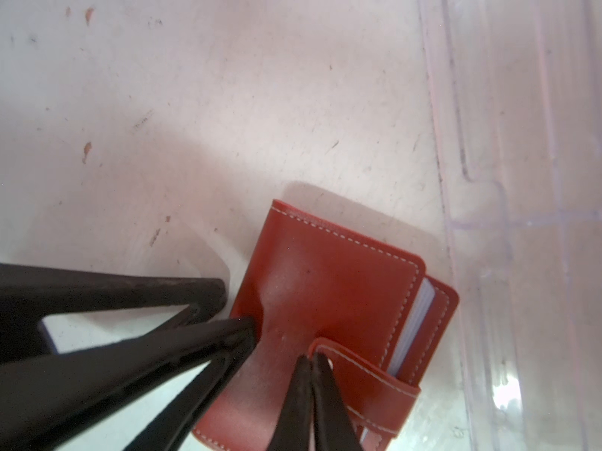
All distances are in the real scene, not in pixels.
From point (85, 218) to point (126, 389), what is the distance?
0.108 meters

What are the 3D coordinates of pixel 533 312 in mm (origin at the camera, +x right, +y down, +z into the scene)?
(95, 33, 100)

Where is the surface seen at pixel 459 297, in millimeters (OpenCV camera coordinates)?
(62, 26, 97)

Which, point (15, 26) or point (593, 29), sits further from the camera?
point (15, 26)

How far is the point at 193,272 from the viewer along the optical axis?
12.6cm

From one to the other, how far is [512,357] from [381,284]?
0.066m

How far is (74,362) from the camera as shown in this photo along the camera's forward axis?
60mm

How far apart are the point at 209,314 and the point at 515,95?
157 mm

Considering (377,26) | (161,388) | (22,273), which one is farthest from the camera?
(161,388)

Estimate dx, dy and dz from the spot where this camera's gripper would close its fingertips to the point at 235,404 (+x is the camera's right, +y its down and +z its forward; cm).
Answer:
(-3.0, 2.1, 1.3)

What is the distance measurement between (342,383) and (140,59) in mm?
165

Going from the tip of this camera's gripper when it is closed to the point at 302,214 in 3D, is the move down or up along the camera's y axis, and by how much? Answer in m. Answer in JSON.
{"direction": "up", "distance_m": 0.054}

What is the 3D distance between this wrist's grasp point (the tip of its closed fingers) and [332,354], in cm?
1.1

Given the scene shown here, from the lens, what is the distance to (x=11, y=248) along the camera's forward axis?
14.5 centimetres

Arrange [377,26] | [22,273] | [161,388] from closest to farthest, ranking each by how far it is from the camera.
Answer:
[22,273]
[377,26]
[161,388]

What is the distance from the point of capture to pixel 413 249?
108mm

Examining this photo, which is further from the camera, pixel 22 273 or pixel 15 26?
pixel 15 26

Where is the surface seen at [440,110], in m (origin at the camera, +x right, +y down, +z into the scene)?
(0.058, -0.045, 0.103)

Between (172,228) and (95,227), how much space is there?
43 millimetres

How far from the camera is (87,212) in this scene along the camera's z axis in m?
0.135

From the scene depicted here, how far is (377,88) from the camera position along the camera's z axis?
0.107 m

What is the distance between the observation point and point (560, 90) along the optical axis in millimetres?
95

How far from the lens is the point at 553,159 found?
0.316 feet

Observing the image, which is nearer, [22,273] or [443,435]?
[22,273]

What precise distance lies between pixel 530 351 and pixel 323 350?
0.283 feet

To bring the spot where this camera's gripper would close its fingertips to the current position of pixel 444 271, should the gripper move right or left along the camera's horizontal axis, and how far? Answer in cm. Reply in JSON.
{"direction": "right", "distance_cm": 5.9}

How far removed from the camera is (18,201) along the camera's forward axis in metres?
0.142
